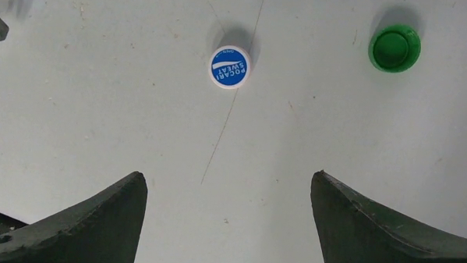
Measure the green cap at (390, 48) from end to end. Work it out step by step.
Physical size: about 3.2 cm
Opposite edges: (369, 48), (420, 48)
Apparent size = 420 - 369 = 51 px
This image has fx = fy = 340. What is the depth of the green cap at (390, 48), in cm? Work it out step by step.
Depth = focal length * physical size / apparent size = 340 * 3.2 / 51 = 21.3 cm
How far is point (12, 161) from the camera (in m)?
0.281
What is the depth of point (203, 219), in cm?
26.9
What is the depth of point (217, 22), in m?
0.238
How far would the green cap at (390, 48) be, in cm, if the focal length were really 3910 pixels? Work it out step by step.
Depth = focal length * physical size / apparent size = 3910 * 3.2 / 51 = 245.3 cm
